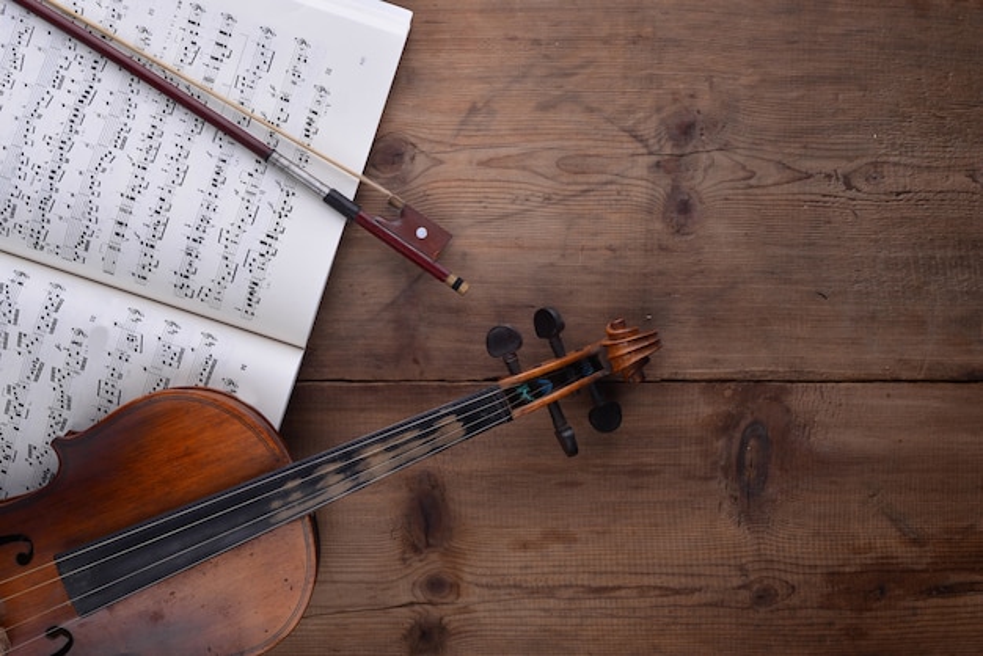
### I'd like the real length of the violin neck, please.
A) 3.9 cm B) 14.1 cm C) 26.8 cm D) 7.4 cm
C) 26.8 cm

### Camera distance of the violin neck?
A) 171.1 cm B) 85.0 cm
B) 85.0 cm

